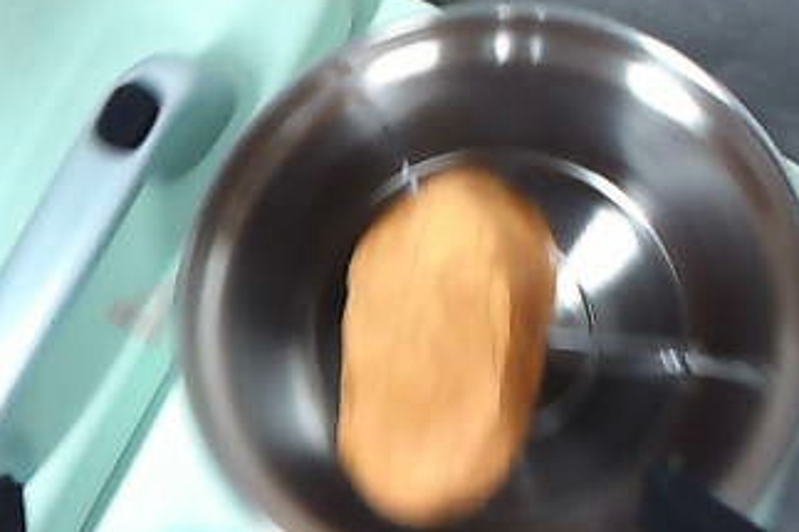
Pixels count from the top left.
Q1. Give the distance from the end effector fingertips to the chrome handle at 166,110.
A1. I'd put it at 0.200 metres.

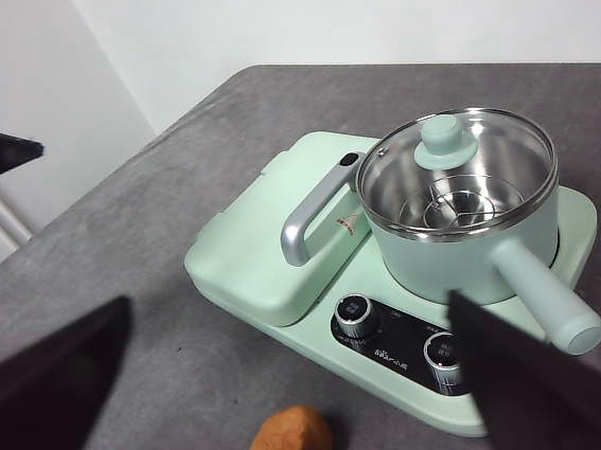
Q2. Give the distance from the end effector fingertips to the pot at 457,187.
A2. I'd put it at 0.299 metres.

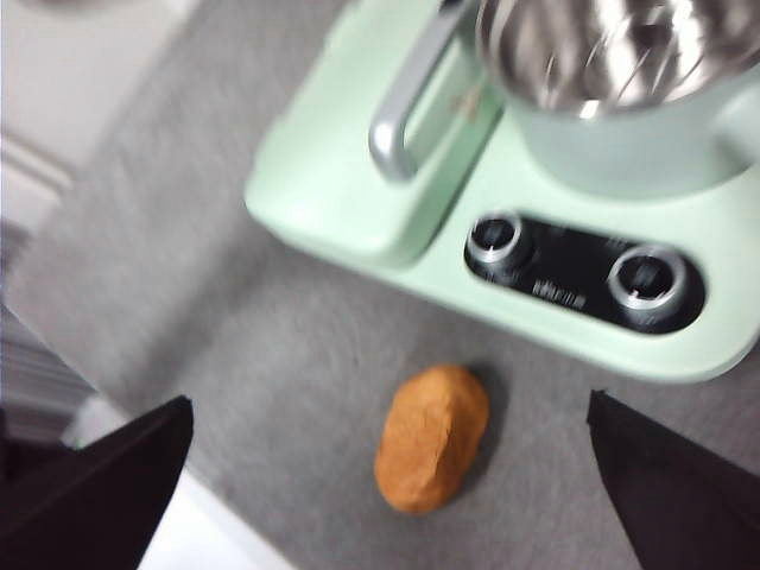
Q3. Give the distance from the end effector fingertips to the orange-brown matte potato at 436,420.
A3. I'd put it at 0.199 metres.

